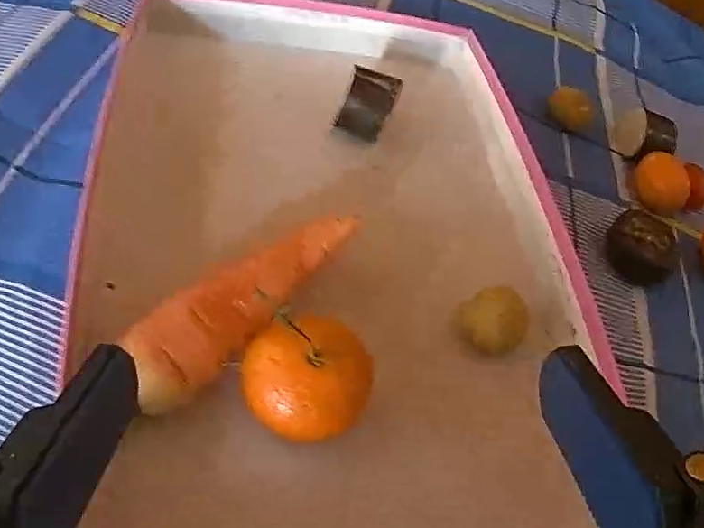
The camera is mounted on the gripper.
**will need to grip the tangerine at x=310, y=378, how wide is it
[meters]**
Approximately 0.04 meters.

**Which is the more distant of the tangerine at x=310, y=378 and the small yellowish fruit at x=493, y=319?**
The small yellowish fruit, by depth.

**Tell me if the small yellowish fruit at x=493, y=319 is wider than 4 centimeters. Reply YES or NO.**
NO.

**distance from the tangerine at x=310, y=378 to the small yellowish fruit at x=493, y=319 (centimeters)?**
It comes to 8 centimeters.

